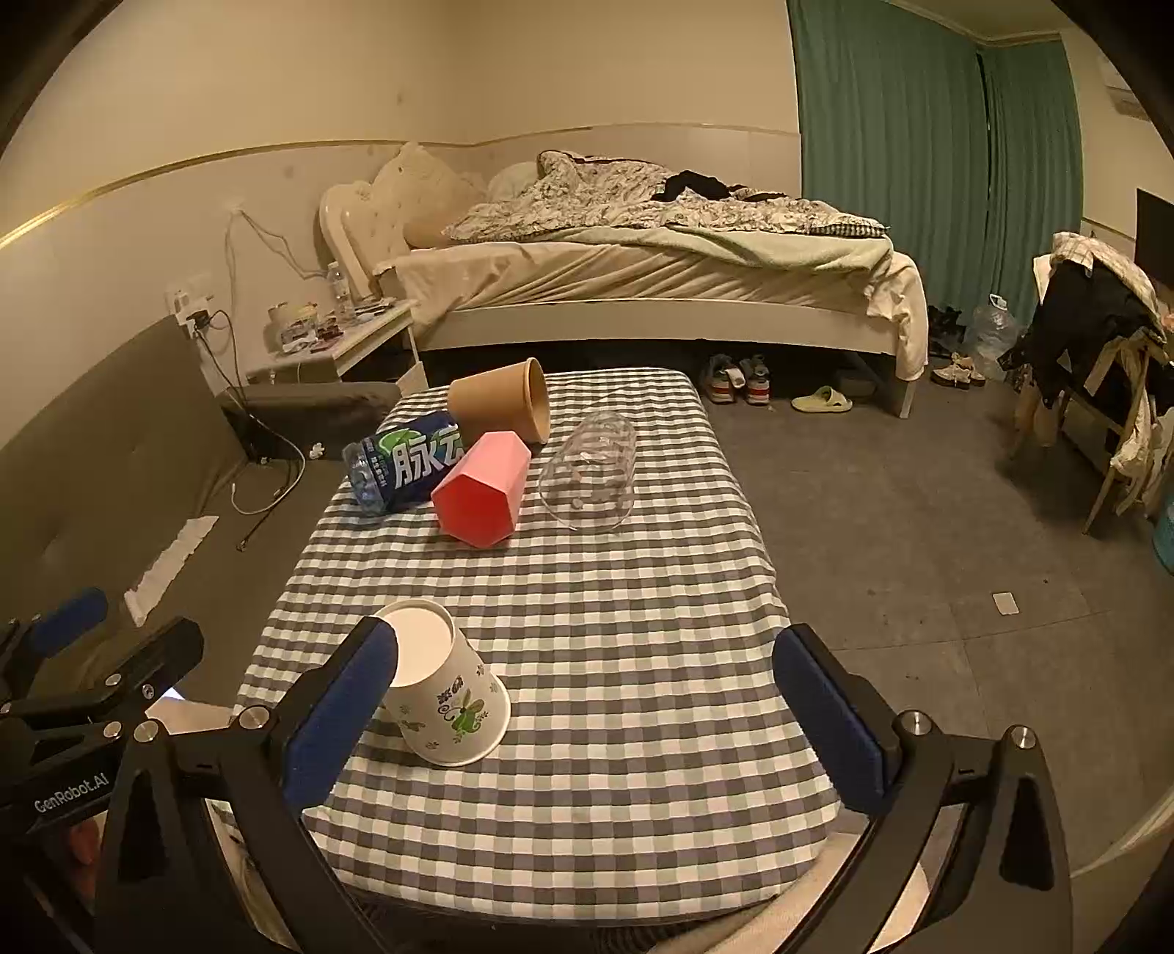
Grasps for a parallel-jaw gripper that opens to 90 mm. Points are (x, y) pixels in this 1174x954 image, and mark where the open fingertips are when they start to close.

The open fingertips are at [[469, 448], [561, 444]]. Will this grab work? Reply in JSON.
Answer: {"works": false, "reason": "slips"}

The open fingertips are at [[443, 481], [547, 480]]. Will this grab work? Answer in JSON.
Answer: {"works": true}

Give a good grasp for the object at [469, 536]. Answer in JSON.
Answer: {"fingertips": [[426, 501], [531, 495]]}

